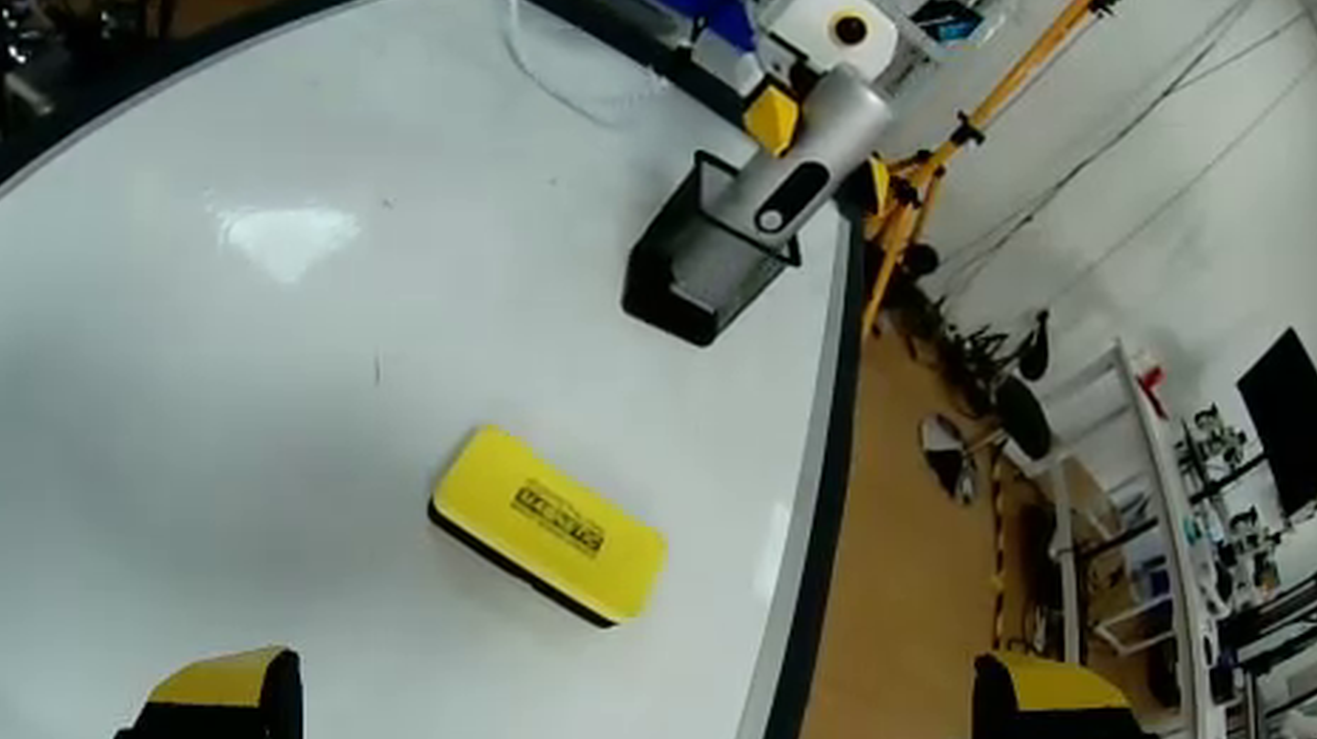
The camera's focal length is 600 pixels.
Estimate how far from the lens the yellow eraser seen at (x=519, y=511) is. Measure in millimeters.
Looks like 264 millimeters.

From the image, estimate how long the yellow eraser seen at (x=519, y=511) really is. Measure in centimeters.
10.8 centimeters, roughly.

